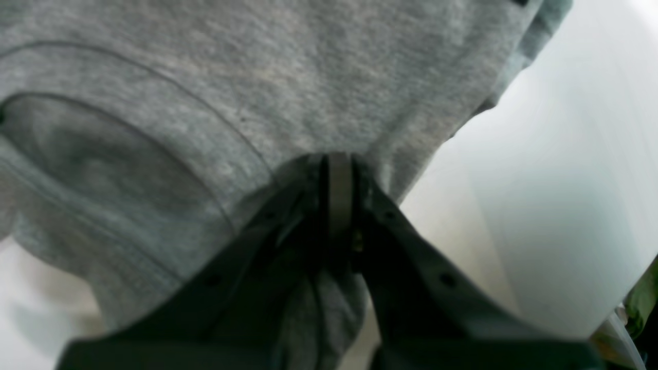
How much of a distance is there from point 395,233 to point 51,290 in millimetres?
134

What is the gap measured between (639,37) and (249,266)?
21.4cm

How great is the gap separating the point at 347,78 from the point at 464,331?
3.94 inches

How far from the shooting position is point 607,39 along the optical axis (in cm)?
13.7

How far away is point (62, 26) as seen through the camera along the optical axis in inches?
3.97

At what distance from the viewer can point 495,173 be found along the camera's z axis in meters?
0.135

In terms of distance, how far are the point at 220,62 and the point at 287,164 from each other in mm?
48

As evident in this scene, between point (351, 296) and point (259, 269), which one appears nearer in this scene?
point (259, 269)

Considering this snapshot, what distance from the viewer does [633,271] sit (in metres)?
0.142

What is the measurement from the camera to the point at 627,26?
0.448ft

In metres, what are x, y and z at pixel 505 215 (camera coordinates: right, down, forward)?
(0.082, 0.013, 0.134)

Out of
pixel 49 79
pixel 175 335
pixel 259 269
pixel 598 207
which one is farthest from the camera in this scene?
pixel 598 207

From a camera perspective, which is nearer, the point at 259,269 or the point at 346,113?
the point at 259,269

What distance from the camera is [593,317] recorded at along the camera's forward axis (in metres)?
0.137

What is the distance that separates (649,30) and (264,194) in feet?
0.688

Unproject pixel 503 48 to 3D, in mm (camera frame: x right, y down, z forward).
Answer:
(71, -59, 117)

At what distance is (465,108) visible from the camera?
119 millimetres

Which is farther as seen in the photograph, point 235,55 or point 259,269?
point 235,55

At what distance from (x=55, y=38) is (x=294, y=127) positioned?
0.093 metres

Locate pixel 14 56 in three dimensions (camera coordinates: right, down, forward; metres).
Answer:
(-0.116, -0.048, 0.098)

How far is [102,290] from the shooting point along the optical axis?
0.339 ft

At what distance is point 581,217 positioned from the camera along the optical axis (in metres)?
0.138

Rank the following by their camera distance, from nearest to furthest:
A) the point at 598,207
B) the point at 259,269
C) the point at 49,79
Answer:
the point at 259,269, the point at 49,79, the point at 598,207
